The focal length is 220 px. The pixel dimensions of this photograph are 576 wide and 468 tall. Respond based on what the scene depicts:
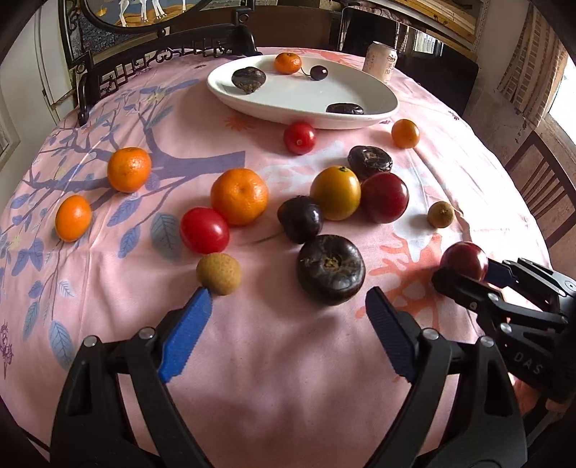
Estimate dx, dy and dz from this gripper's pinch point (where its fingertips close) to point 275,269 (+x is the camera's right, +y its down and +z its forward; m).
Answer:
(-0.007, -0.009, 0.006)

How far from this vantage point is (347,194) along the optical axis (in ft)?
0.463

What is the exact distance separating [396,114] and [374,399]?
352 millimetres

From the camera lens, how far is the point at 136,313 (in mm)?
109

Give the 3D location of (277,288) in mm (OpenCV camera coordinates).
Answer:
(-7, 36, 130)

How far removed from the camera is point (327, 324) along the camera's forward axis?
0.120 metres

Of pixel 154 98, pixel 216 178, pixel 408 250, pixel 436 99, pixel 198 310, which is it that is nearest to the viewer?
pixel 198 310

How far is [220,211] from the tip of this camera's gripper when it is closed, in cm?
6.2

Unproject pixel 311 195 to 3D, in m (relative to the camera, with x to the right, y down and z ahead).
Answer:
(0.016, -0.023, 0.151)

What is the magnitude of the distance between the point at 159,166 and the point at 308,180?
13.8cm

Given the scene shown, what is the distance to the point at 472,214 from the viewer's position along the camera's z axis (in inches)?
7.08

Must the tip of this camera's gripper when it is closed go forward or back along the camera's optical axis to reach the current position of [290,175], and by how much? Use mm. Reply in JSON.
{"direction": "forward", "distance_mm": 49}

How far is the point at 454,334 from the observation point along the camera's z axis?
0.379 ft

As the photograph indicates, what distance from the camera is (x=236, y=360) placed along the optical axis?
10.4 cm

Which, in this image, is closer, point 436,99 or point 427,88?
point 436,99

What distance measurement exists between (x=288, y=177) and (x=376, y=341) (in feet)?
0.454

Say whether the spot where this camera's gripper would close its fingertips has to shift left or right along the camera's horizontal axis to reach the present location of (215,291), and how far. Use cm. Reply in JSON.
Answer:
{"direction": "left", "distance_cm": 3.9}

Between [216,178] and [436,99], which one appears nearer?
[216,178]

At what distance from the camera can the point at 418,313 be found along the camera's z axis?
126 millimetres

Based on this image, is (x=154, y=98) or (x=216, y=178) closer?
(x=216, y=178)

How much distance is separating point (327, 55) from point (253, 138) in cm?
47.3

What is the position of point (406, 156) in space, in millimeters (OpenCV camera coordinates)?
(138, -84, 221)

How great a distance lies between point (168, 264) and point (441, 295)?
198 mm

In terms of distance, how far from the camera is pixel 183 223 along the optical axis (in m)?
0.122

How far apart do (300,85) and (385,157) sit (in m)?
0.200

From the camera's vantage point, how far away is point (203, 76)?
0.977 ft

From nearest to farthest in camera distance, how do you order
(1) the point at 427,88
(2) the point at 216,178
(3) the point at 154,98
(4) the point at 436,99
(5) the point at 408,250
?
(5) the point at 408,250, (2) the point at 216,178, (3) the point at 154,98, (4) the point at 436,99, (1) the point at 427,88
